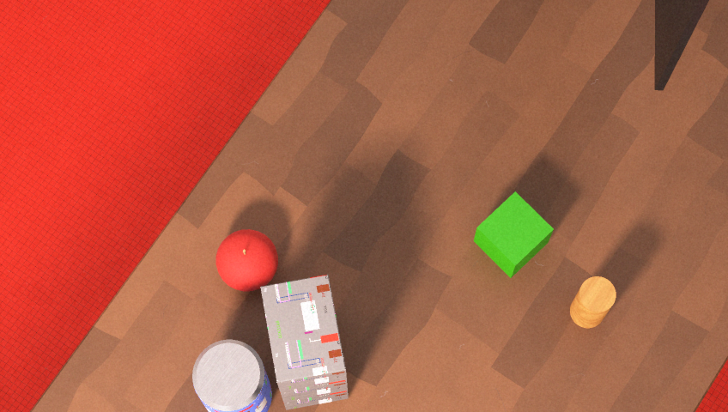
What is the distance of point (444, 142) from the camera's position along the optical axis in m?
1.656

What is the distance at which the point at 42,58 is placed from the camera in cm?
268.9

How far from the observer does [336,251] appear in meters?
1.625

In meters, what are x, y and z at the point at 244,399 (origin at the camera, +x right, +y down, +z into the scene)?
(-0.108, 0.175, 1.462)

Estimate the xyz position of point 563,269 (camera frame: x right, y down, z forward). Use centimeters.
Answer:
(20.0, 6.3, 161.9)

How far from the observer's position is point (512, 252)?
1569 mm

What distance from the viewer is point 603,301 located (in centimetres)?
153.2

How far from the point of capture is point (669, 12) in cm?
146.3

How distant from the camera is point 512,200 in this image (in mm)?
1584

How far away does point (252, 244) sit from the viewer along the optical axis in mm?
1571

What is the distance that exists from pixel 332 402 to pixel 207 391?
165 mm

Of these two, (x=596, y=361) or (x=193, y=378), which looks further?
(x=596, y=361)

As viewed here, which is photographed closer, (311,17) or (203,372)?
(203,372)

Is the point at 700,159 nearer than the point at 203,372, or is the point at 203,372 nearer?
the point at 203,372

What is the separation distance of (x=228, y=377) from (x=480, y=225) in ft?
0.965

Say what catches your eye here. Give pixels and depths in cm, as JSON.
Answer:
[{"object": "cube", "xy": [512, 234], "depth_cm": 157.4}, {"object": "box", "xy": [305, 342], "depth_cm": 143.6}]

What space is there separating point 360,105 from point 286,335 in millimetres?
325

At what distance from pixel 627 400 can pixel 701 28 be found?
402 millimetres
